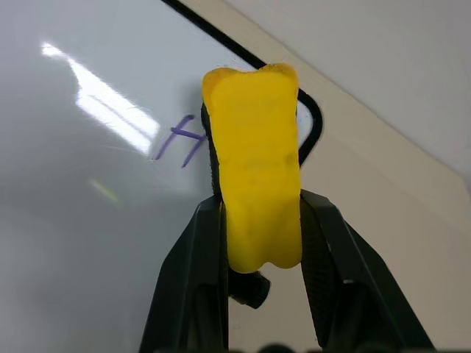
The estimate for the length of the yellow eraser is 7 centimeters.
